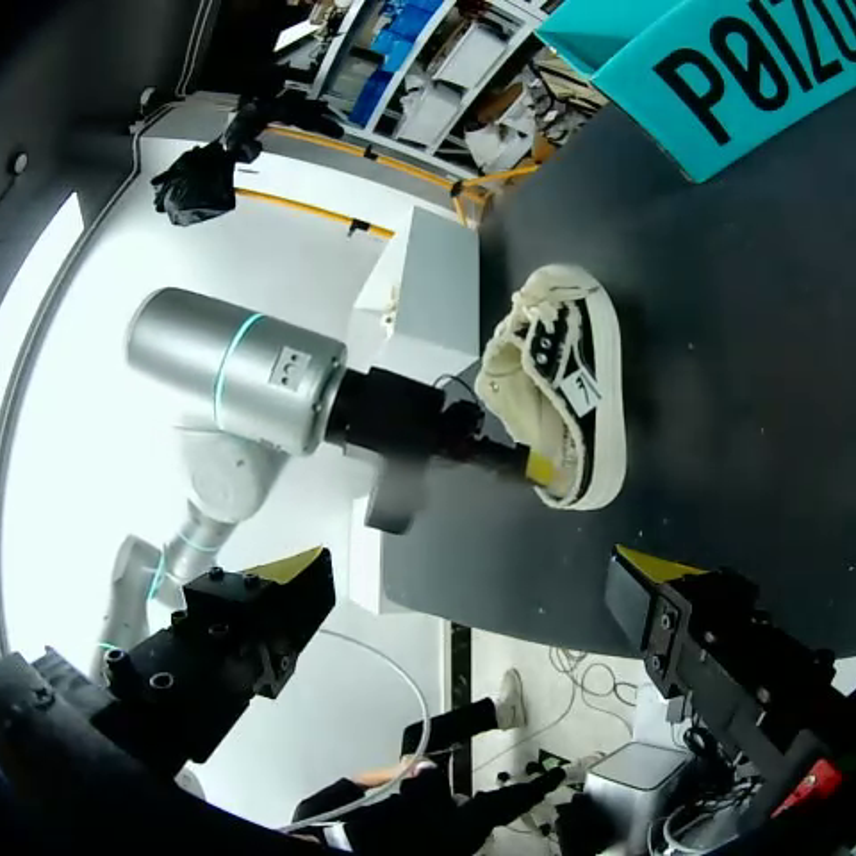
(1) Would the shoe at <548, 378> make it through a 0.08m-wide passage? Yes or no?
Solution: No
